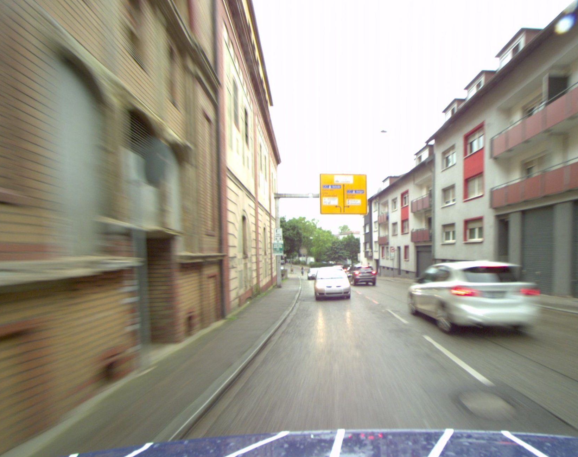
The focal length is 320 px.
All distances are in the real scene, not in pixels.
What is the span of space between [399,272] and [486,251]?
696 inches

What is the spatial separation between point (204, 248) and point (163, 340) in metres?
2.55

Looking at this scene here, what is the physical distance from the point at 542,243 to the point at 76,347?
1628 cm

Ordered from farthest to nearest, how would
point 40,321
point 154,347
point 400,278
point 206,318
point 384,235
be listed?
1. point 384,235
2. point 400,278
3. point 206,318
4. point 154,347
5. point 40,321

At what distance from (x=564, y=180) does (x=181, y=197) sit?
1343 centimetres

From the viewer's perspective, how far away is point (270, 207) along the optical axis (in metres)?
22.9

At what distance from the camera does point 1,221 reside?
2.93 meters

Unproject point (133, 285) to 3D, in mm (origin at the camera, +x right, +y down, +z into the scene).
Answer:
(-2017, 784, 4617)

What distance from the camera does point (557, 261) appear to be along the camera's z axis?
11561mm

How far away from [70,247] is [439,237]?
24139 millimetres

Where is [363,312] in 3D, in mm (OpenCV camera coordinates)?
(2573, 2876, 10435)

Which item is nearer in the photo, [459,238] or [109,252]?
[109,252]

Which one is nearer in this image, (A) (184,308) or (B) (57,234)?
(B) (57,234)

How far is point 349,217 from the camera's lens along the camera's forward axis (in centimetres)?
2405

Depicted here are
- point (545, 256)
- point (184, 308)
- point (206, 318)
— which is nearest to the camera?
point (184, 308)

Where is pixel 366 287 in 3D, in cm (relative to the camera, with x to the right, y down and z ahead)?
(541, 406, 2109)

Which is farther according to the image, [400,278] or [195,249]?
[400,278]

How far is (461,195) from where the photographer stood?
20319 mm

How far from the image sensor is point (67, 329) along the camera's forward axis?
11.9 ft

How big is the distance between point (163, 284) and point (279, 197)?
17.9 meters

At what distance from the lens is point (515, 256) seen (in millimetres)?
14394

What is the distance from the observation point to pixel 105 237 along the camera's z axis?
14.9ft

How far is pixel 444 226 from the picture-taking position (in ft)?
75.9
